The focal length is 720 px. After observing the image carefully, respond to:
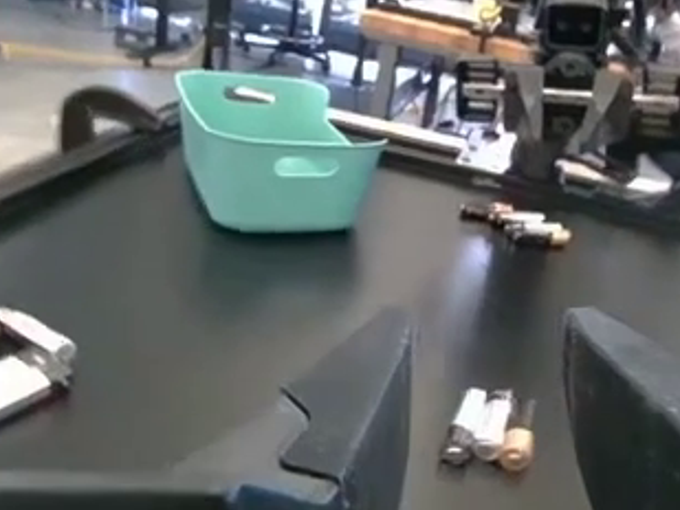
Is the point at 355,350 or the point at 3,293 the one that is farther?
the point at 3,293

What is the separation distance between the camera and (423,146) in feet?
2.26

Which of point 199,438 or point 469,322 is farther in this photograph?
point 469,322

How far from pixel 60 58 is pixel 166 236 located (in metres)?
3.47

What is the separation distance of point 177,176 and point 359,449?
52.1cm

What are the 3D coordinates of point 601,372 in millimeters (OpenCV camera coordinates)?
(32, 14, 84)

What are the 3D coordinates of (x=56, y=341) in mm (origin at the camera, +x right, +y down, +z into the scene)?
(-129, 39, 347)

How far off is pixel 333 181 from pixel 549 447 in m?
0.25

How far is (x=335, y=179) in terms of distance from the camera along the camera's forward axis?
1.668ft

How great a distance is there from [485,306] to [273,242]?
0.15 meters

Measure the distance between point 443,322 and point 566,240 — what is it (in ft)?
0.54

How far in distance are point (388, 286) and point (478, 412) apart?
12.9 centimetres

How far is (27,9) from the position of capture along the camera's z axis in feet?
13.99

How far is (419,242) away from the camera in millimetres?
512

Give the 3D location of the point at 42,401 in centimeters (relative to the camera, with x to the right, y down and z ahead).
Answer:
(-13.0, 6.4, 33.5)

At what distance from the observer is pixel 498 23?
1.925ft

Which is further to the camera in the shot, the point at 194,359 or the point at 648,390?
the point at 194,359

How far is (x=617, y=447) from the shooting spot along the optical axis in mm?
80

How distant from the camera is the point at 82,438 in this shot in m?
0.32

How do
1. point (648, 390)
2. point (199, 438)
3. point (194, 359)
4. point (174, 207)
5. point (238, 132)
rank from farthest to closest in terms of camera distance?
point (238, 132), point (174, 207), point (194, 359), point (199, 438), point (648, 390)

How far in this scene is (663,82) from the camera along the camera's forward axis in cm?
52.0

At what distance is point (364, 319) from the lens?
419mm

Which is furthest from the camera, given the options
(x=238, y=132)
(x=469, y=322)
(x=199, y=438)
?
(x=238, y=132)
